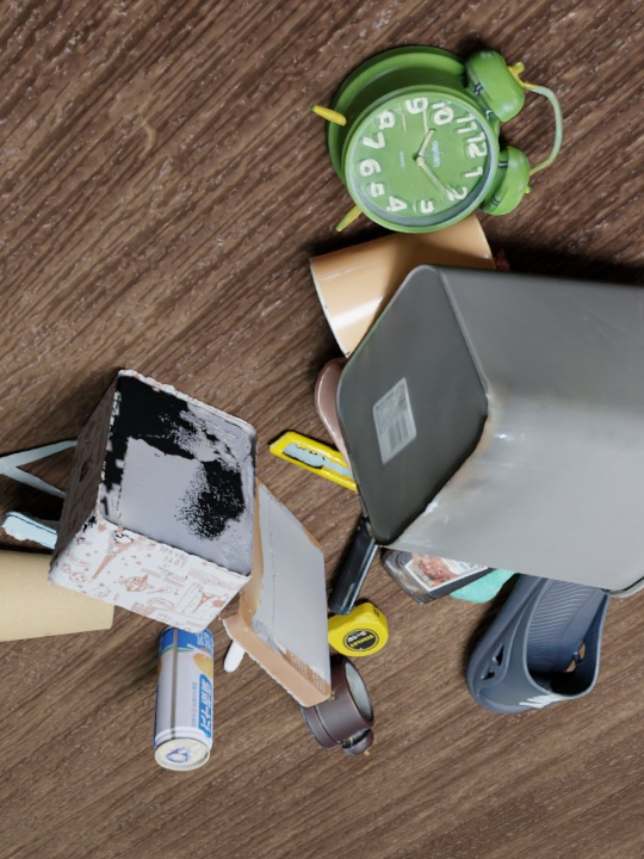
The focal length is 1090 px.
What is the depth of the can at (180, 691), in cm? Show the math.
Opposite edges: (186, 631), (181, 771)
Real size: about 13.2 cm
Size in the image = sqrt((186 - 181)^2 + (771 - 631)^2) = 140 px
Distance from the camera = focal length * real size / size in the image = 1090 * 13.2 / 140 = 102.8 cm
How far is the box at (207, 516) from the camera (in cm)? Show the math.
Opposite edges: (118, 371), (323, 700)
Real size: about 30.9 cm
Size in the image = sqrt((323 - 118)^2 + (700 - 371)^2) = 388 px
Distance from the camera = focal length * real size / size in the image = 1090 * 30.9 / 388 = 86.8 cm
